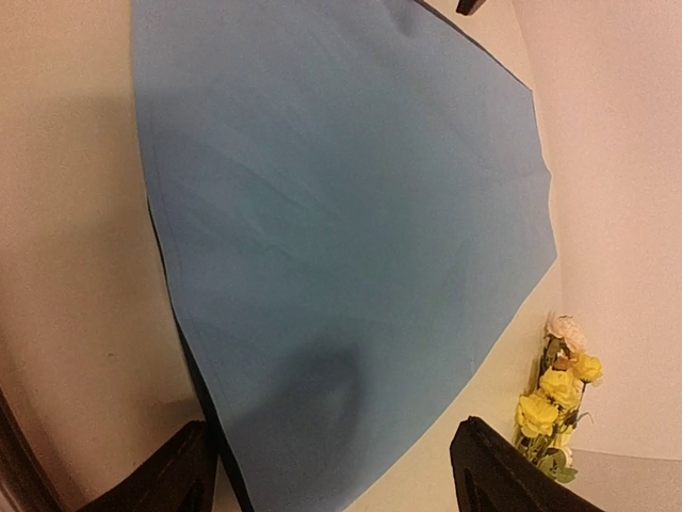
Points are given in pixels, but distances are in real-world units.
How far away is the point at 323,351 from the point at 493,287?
201 mm

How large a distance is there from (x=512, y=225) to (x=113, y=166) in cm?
34.2

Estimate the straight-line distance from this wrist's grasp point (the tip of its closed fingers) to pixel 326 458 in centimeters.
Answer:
5.7

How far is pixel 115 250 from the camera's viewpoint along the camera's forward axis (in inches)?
3.37

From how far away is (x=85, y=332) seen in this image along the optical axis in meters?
0.078

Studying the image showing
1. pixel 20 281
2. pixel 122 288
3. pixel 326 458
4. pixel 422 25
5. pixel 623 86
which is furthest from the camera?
pixel 623 86

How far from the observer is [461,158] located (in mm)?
244

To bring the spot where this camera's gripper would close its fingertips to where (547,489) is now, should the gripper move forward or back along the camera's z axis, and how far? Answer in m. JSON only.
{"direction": "back", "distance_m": 0.037}

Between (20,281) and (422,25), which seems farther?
(422,25)

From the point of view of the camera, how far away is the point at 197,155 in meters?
0.103

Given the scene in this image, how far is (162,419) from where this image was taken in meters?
0.092

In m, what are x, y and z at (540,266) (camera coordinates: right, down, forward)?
(0.277, 0.012, 0.438)

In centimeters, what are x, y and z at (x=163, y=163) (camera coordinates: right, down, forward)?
(-4.8, -2.7, 9.5)

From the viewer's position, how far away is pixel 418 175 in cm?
19.7

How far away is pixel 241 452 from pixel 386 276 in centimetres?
10.1

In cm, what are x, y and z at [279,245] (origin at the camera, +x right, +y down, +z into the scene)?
(-1.8, -0.4, 12.6)

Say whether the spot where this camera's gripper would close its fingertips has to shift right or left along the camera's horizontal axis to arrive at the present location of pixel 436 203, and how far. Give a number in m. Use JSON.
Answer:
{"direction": "right", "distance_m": 0.059}

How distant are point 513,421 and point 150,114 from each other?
1.427ft

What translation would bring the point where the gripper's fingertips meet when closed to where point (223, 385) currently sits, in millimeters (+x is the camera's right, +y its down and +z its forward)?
(-37, -11, 13)

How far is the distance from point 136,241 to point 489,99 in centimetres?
33.0

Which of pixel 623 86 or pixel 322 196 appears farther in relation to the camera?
pixel 623 86

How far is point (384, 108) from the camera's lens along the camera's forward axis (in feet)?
0.574

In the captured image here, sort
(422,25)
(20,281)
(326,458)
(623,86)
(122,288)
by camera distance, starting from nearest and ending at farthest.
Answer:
(20,281), (122,288), (326,458), (422,25), (623,86)

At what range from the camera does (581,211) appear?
0.573 metres

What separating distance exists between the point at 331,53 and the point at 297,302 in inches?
4.31

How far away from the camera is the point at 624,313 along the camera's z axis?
0.548 metres

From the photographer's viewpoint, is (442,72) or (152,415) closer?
(152,415)
